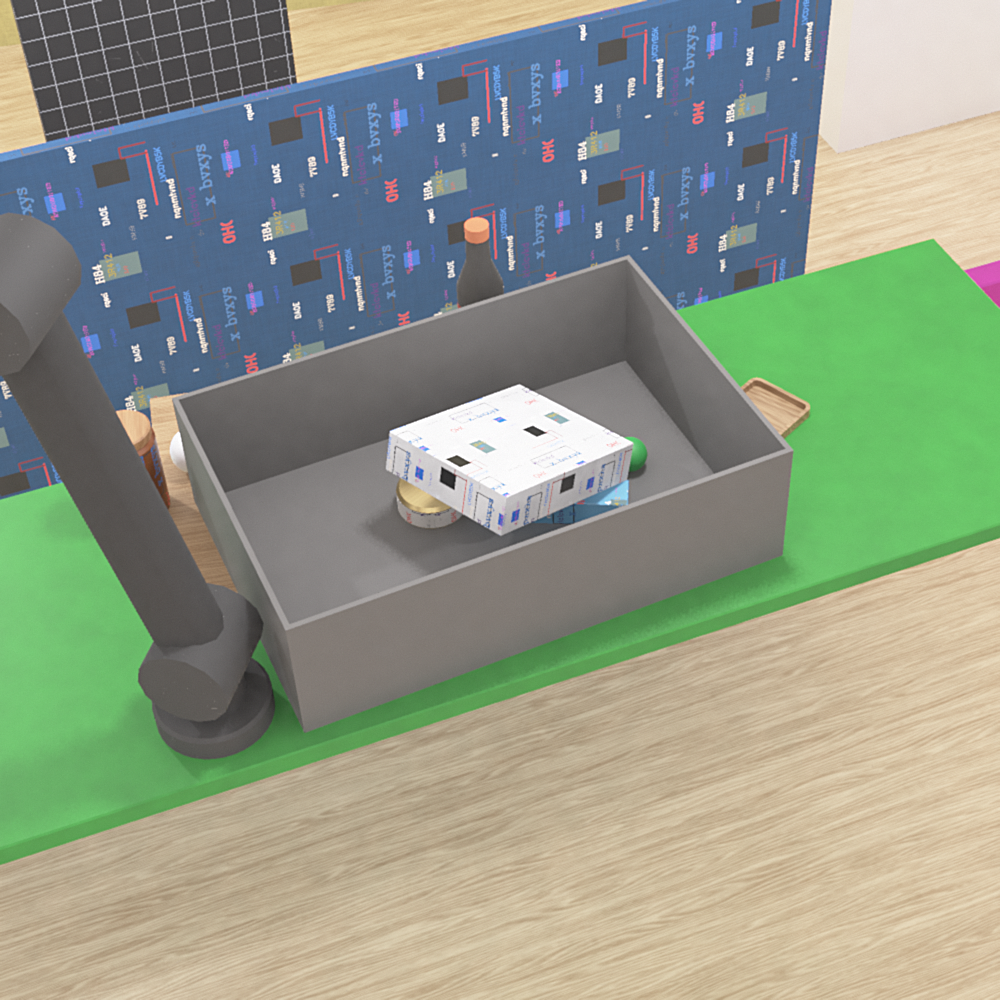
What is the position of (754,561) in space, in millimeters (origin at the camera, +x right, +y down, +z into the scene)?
(298, 72, 2127)

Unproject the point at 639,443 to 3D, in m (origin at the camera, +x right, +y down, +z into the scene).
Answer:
(0.171, -0.069, 2.226)

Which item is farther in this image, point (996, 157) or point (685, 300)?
point (996, 157)

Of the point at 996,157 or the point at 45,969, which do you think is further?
the point at 996,157

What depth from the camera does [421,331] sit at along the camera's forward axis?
2.213 metres

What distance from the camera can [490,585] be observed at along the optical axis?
195.3 cm

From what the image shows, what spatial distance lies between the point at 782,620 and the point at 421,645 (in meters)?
1.426

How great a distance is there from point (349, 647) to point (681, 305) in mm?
1240

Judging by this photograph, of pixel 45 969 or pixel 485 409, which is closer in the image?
pixel 485 409

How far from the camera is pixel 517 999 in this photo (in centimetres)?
275.0

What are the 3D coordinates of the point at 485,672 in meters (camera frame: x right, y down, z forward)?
(-0.016, 0.193, 2.035)

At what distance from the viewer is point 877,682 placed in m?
3.157

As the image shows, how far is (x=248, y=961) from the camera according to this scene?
2.814 m

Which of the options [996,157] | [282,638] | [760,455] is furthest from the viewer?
[996,157]

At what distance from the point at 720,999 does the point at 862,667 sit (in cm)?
70.7

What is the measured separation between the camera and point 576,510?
85.41 inches

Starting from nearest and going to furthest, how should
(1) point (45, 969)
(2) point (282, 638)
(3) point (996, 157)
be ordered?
(2) point (282, 638)
(1) point (45, 969)
(3) point (996, 157)

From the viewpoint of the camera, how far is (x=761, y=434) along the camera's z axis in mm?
2073

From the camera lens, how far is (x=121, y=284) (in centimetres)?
254.5

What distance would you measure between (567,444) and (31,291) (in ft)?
2.434

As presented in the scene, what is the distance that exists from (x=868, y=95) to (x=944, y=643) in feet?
5.066

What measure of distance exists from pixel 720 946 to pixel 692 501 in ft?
3.473

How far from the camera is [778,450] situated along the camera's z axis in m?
2.044
